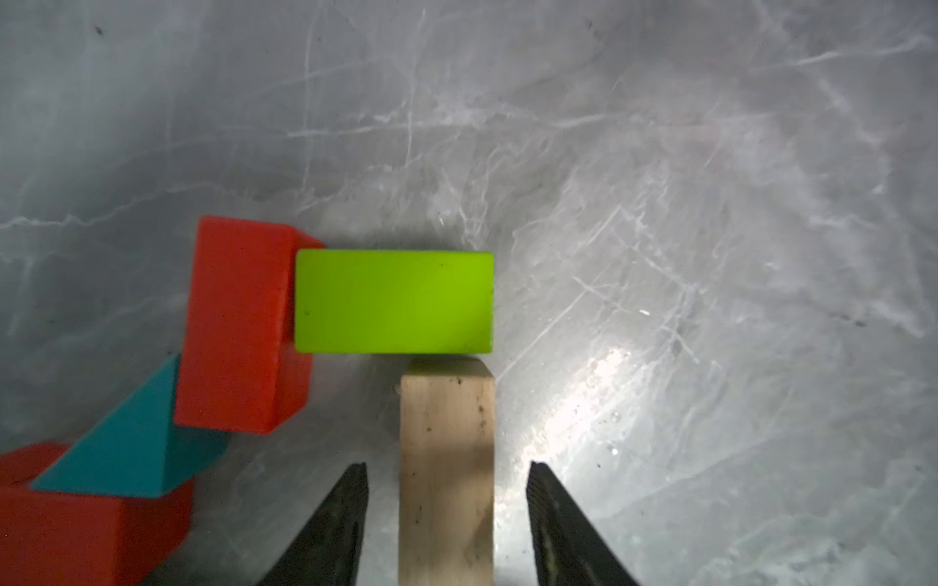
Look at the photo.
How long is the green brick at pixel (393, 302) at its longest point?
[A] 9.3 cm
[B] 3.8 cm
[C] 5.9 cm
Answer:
C
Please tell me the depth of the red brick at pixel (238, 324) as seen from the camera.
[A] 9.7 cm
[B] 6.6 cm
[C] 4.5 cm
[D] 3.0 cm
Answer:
A
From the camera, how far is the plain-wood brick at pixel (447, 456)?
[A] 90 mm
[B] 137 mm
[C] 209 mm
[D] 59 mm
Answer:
A
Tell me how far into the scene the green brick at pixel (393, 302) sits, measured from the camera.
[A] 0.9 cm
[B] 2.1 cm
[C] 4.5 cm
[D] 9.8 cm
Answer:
D
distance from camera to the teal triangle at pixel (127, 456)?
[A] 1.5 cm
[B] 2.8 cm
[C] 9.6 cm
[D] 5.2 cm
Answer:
C
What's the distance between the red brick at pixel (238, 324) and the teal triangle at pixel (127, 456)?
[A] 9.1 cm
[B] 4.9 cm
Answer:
B
